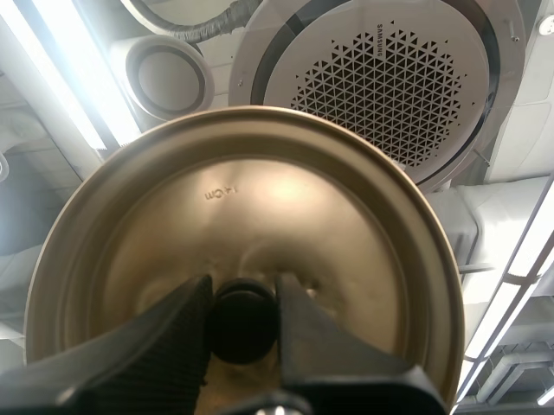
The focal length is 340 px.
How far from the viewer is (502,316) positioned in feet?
7.120

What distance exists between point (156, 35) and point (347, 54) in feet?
2.042

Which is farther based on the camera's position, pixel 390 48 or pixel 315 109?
pixel 315 109

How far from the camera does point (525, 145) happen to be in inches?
69.97

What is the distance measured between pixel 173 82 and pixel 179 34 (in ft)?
0.549

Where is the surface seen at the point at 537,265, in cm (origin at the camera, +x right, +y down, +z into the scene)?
(140.2, 32.8, 183.9)

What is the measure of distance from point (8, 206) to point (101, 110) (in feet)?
4.503

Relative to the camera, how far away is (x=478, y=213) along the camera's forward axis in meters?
2.027

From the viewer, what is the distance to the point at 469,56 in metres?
1.078

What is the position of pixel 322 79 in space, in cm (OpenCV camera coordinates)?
(12.9, -42.2, 111.0)

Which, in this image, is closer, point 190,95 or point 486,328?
point 190,95

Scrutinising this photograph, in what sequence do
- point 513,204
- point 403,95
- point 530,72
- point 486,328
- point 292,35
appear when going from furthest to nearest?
point 486,328 → point 513,204 → point 530,72 → point 403,95 → point 292,35

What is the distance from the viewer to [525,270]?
1907 mm

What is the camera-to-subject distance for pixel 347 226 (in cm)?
15.5

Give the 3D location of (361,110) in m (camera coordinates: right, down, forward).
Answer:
(0.278, -0.344, 1.196)

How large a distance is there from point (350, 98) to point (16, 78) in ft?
3.921

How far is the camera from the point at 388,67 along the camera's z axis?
1.086 m

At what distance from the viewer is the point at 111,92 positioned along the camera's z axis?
1208 mm

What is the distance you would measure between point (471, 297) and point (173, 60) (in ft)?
7.232

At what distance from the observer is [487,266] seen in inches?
81.85

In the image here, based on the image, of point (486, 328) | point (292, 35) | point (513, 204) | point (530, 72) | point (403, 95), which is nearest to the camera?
point (292, 35)

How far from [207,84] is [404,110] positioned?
0.707 meters
